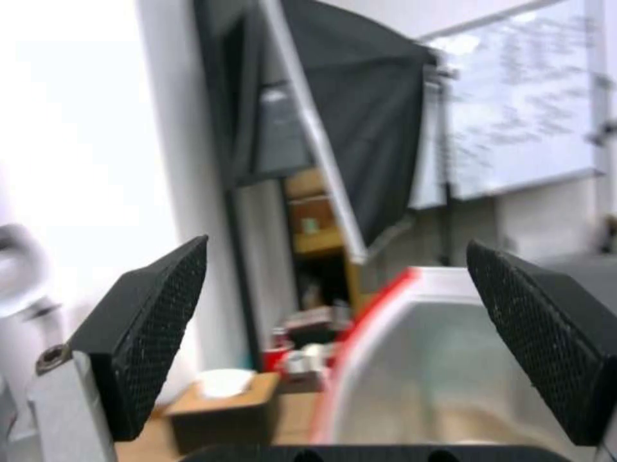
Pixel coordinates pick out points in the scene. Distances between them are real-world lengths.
Query: What is the direct line distance between the spot at (247, 350) and the spot at (422, 67)?
Result: Approximately 87 cm
Query: How far away does the spot at (247, 350) sit from the point where this was shot?
Result: Approximately 104 cm
Query: Roughly how much farther back than the spot at (318, 28) is the spot at (478, 119)?
Result: Approximately 117 cm
Query: Quick one: the spot at (500, 208) nearer the lens than the spot at (422, 67)?
Result: No
Query: How far does the spot at (318, 28) sit from the spot at (509, 236)?
Result: Approximately 208 cm
